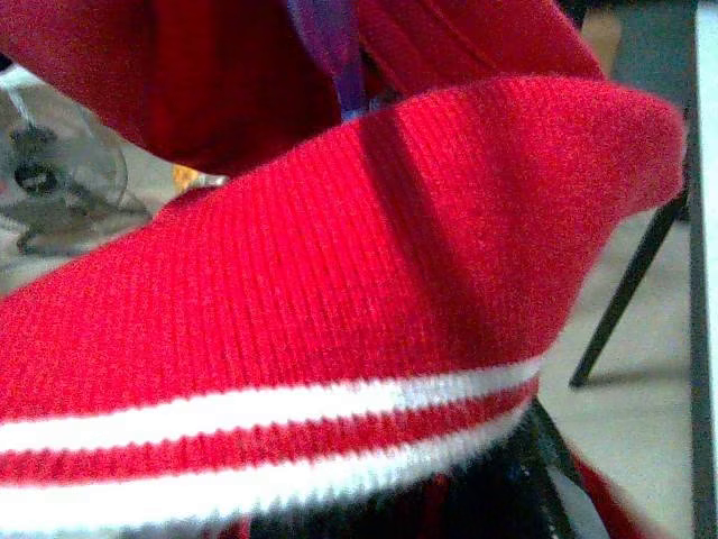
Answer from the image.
red sweater (x, y): (336, 293)
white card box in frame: No.
